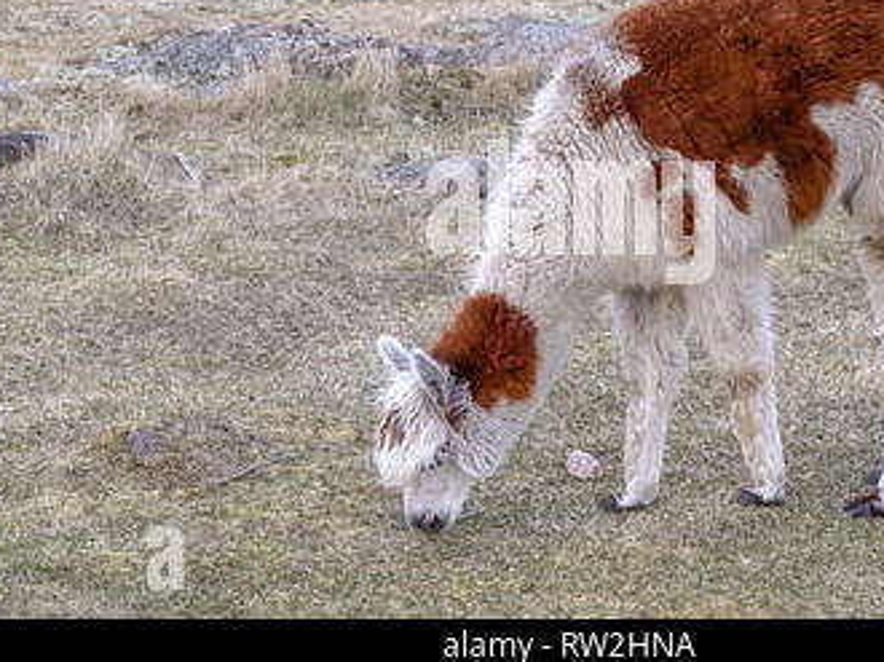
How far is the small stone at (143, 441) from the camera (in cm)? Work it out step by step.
Opposite edges: (142, 424), (142, 463)
Physical size ≈ 18.5 cm
Apparent size = 463 − 424 = 39 px
Focal length ≈ 1560 px
Distance = focal length × physical size / apparent size = 1560 × 18.5 / 39 = 740.0 cm
